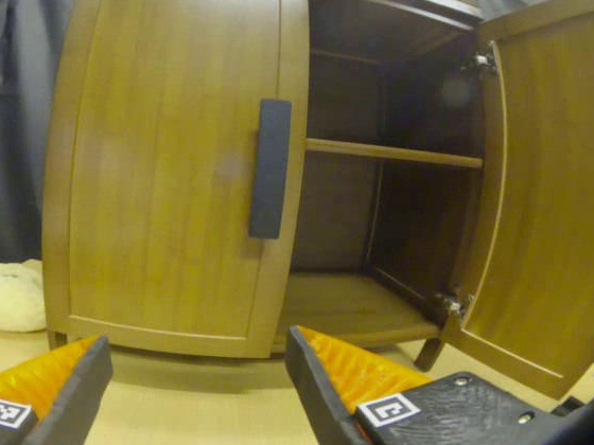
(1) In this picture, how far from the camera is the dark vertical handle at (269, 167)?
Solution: Somewhere near 36.0 cm.
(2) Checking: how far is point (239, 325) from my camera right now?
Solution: Depth: 42.4 cm.
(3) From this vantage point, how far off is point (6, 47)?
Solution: 65.8 cm from the camera.
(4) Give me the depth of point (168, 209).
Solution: 36.4 cm.
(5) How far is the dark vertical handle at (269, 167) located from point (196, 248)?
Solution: I get 13.6 cm.
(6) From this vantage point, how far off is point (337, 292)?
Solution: Around 72.6 cm.
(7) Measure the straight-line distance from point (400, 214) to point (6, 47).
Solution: ~132.3 cm
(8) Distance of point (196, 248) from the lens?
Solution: Roughly 38.4 cm from the viewpoint.
